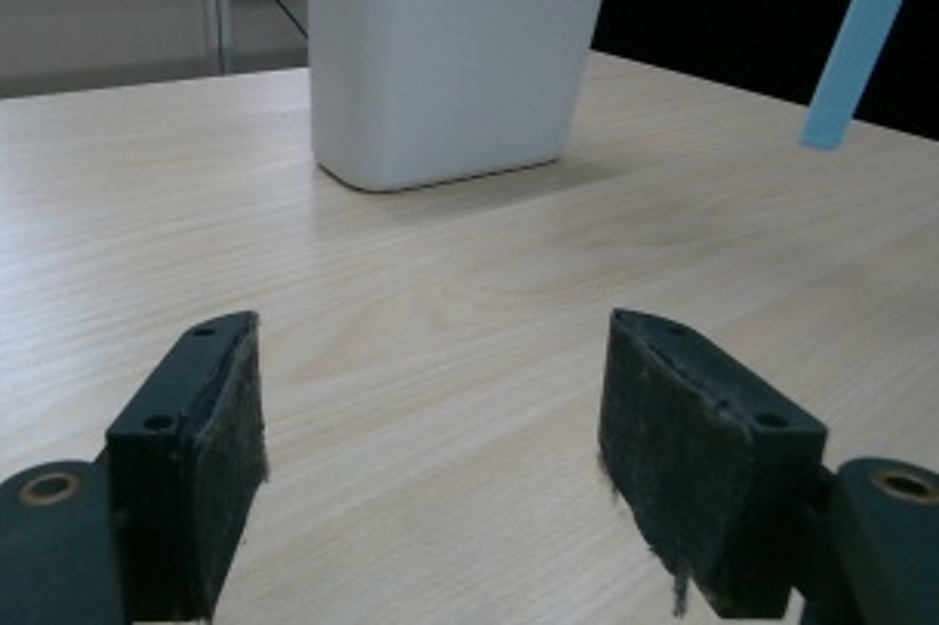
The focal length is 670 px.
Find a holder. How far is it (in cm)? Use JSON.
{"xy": [447, 60], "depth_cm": 30.7}
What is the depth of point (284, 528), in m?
0.161
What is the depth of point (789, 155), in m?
0.428
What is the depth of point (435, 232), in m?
0.303
